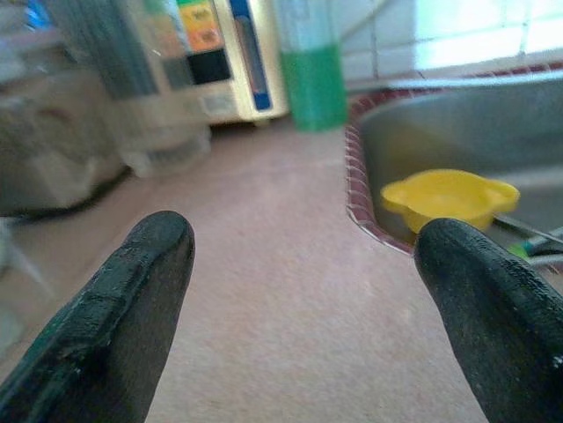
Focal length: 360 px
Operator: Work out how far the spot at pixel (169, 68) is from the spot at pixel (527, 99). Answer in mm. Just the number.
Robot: 408
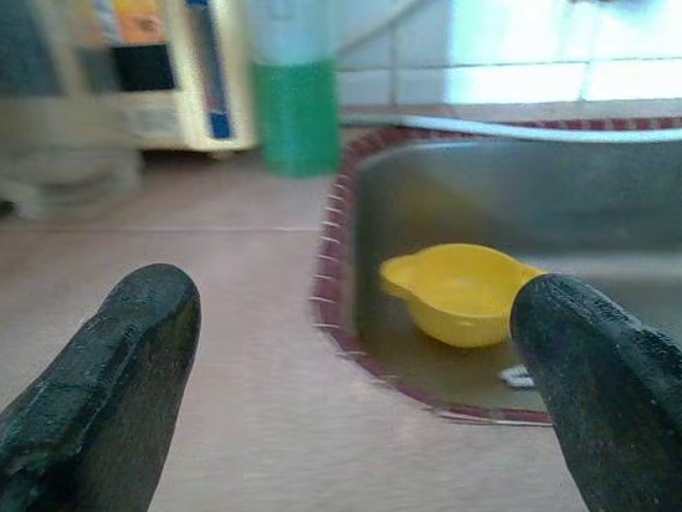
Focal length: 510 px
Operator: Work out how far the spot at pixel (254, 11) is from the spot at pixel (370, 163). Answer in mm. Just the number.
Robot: 157
